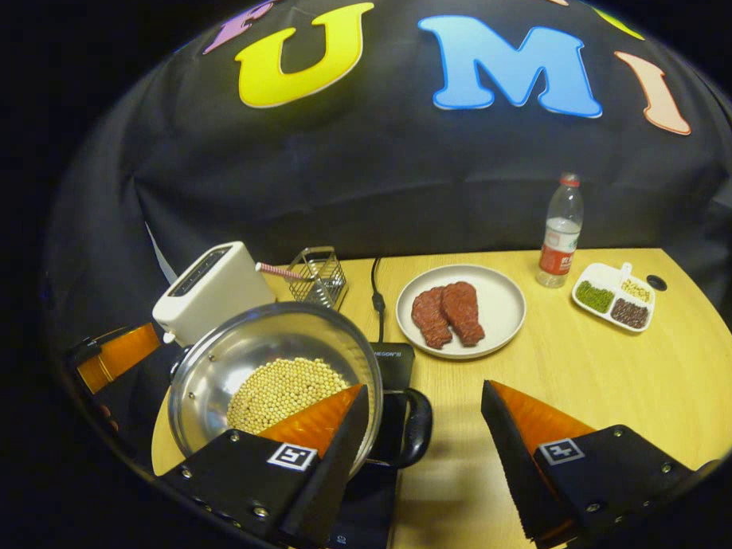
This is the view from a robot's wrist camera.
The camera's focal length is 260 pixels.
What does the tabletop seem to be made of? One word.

Wood

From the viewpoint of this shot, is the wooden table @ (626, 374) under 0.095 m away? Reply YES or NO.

NO

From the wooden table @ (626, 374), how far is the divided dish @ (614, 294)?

Roughly 0.177 m

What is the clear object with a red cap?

It is a plastic bottle.

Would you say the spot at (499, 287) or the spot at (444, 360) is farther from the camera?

The spot at (499, 287)

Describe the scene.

A light tabletop holds a pot of small round yellowish pieces, a plate with two reddish-brown steak-like pieces, a bottle, a divided dish and a white toaster. A black backdrop with large colorful letters hangs behind it. Black and orange gripper fingers reach in from the bottom.

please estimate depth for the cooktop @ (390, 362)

Roughly 0.274 m

